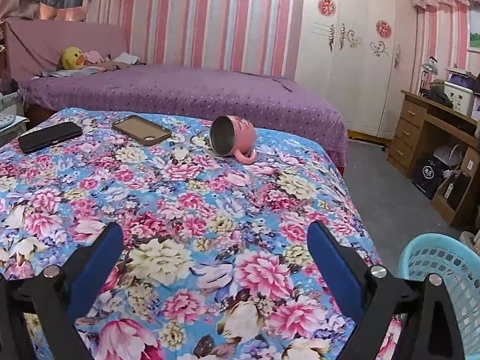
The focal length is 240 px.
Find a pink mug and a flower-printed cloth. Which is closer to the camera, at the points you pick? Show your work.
Pink mug: pixel (233, 134), depth ≈ 44.0 cm
Flower-printed cloth: pixel (216, 302), depth ≈ 17.7 cm
Comparison: 17.7 < 44.0
Closer to the camera: flower-printed cloth
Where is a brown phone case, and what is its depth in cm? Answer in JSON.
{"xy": [140, 129], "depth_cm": 50.8}
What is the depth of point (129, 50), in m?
2.880
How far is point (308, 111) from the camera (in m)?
1.055
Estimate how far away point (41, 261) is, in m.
0.175
